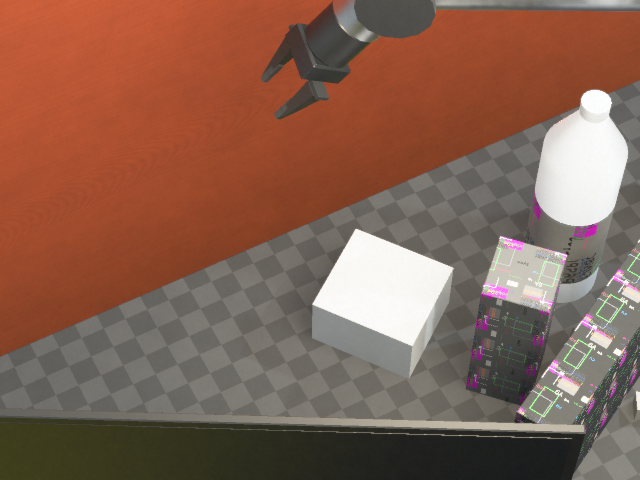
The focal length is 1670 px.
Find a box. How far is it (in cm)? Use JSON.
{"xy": [381, 303], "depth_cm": 181.8}
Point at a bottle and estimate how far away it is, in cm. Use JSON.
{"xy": [578, 191], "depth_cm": 172.7}
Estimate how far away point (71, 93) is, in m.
2.059
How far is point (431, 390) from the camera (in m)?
1.841
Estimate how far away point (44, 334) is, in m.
2.442
